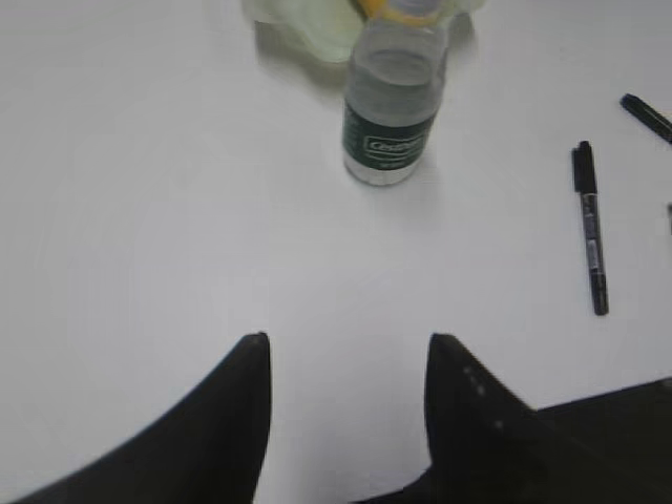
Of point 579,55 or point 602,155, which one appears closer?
point 602,155

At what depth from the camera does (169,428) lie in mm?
79

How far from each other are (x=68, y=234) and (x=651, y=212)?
0.423 m

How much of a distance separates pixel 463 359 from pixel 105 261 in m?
0.311

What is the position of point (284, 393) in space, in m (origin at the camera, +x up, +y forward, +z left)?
(-0.100, 0.324, 0.032)

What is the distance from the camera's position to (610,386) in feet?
1.097

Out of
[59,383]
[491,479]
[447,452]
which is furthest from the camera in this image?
[59,383]

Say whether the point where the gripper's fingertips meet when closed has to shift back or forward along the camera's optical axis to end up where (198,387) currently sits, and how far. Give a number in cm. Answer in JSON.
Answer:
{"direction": "back", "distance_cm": 2.8}

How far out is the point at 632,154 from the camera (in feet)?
1.349

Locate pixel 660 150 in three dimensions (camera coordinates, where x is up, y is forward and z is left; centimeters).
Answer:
(6.5, 41.4, -25.8)

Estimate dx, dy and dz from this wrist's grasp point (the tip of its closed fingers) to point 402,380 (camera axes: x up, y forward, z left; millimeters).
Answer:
(-62, 209, -40)

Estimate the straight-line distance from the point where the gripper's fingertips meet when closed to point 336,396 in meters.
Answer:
0.216

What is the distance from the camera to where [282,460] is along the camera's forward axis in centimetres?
30.8

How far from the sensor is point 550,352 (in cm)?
34.2

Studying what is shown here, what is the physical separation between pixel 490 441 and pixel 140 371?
0.294 m

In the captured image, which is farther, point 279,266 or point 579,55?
point 579,55

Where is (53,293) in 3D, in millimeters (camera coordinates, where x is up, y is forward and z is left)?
(-40, 344, 187)

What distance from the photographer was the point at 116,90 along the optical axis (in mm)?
418

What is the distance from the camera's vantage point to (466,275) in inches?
14.26

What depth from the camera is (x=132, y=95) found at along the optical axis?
41.7cm

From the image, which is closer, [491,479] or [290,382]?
[491,479]

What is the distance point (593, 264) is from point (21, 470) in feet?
1.265

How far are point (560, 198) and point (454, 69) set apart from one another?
0.141 m

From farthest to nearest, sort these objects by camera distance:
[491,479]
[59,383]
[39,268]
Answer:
1. [39,268]
2. [59,383]
3. [491,479]

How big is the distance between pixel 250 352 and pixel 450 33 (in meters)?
0.425

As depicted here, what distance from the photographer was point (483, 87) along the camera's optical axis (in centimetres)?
43.4

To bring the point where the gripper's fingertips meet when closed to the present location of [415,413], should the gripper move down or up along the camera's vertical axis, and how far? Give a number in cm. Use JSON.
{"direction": "down", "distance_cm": 8.0}
